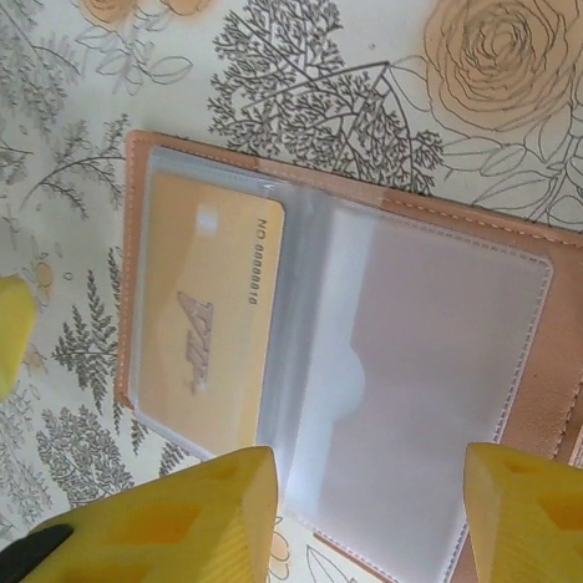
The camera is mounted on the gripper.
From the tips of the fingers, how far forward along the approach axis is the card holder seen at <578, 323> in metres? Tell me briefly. Still 0.02 m.
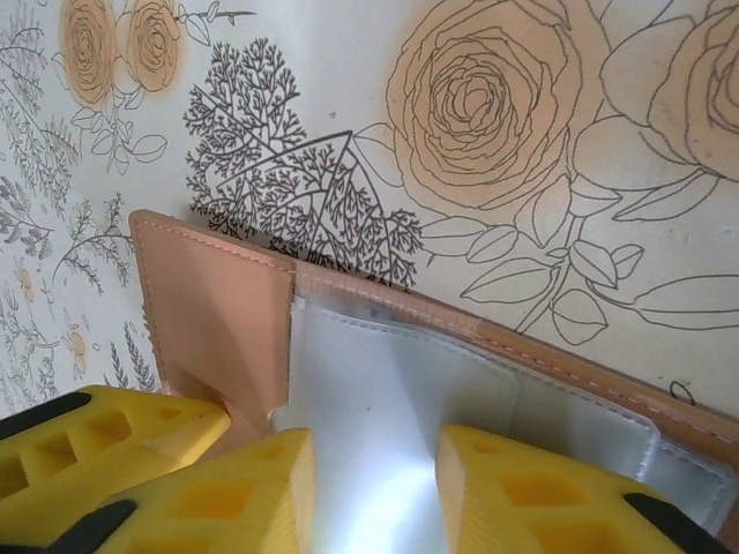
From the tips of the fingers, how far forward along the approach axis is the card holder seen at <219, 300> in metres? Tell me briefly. Still 0.04 m.
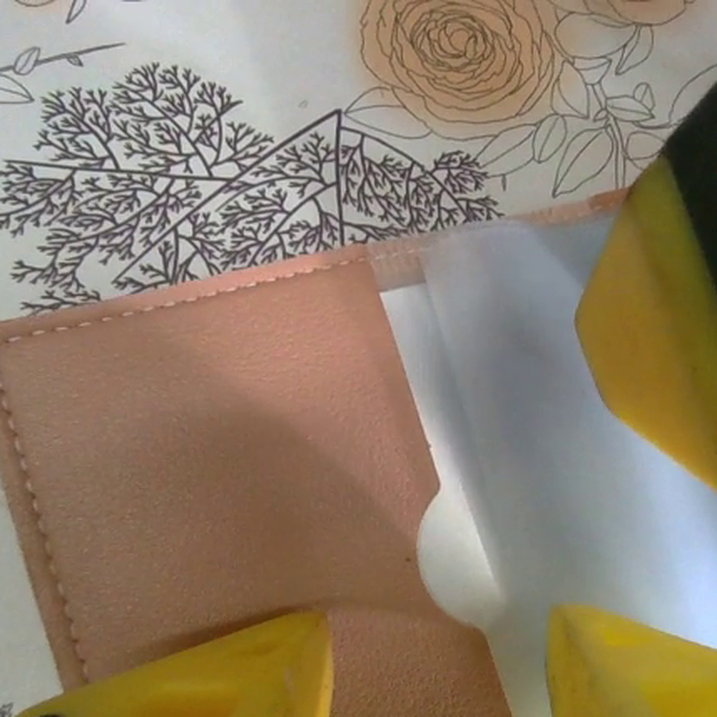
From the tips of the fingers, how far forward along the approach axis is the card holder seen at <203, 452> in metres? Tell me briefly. Still 0.02 m.
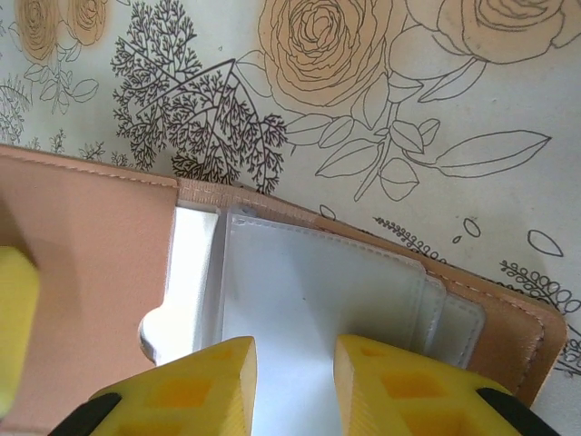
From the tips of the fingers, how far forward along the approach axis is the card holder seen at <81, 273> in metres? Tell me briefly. Still 0.02 m.
